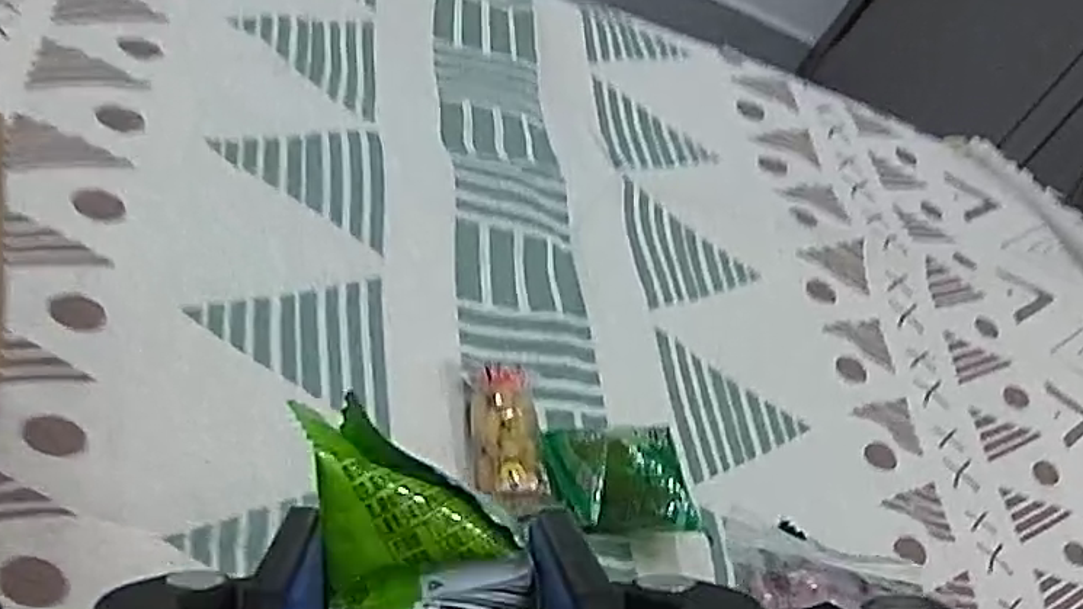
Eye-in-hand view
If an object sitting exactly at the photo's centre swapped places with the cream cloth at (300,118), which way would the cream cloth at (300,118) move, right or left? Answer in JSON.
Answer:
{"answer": "right"}
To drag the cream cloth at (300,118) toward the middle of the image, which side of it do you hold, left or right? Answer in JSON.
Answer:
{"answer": "right"}
